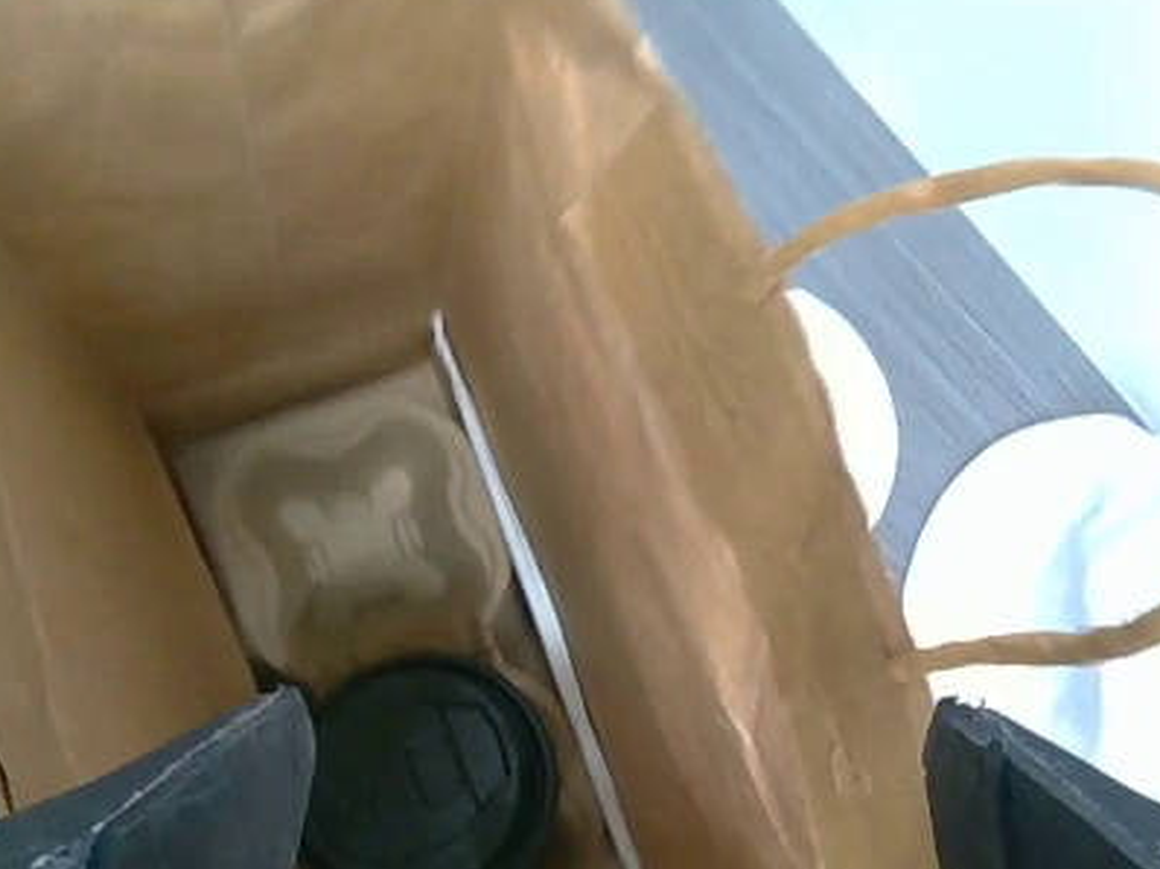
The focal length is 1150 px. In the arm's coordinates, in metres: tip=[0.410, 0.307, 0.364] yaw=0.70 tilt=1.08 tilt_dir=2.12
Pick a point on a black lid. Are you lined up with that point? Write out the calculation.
Black lid: at (435, 794)
Going straight down, the gripper lands at: (445, 769)
Offset right in the image ≈ -0.003 m
Offset up in the image ≈ -0.008 m
Image right, in the arm's axes = (cos(yaw), sin(yaw)) = (cos(0.70), sin(0.70)) = (0.765, 0.644)
Image up, in the arm's axes = (-sin(yaw), cos(yaw)) = (-0.644, 0.765)
Move = offset right × image right + offset up × image up = -0.003 × (0.765, 0.644) + (-0.008) × (-0.644, 0.765) = (0.003, -0.008) m
New position = tip + move = (0.410, 0.307) + (0.003, -0.008) = (0.413, 0.299) m
Length of the move = √(0.003² + (-0.008)²) = 0.009 m
Lined up (within 0.02 m)? 0.009 < 0.02, so yes
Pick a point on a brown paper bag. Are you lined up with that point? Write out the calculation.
Brown paper bag: at (182, 188)
Going straight down, the gripper lands at: (445, 769)
Offset right in the image ≈ -0.075 m
Offset up in the image ≈ 0.125 m
Image right, in the arm's axes = (cos(yaw), sin(yaw)) = (cos(0.70), sin(0.70)) = (0.765, 0.644)
Image up, in the arm's axes = (-sin(yaw), cos(yaw)) = (-0.644, 0.765)
Move = offset right × image right + offset up × image up = -0.075 × (0.765, 0.644) + 0.125 × (-0.644, 0.765) = (-0.138, 0.047) m
New position = tip + move = (0.410, 0.307) + (-0.138, 0.047) = (0.272, 0.354) m
Length of the move = √((-0.138)² + 0.047²) = 0.146 m
Lined up (within 0.02 m)? 0.146 ≥ 0.02, so no
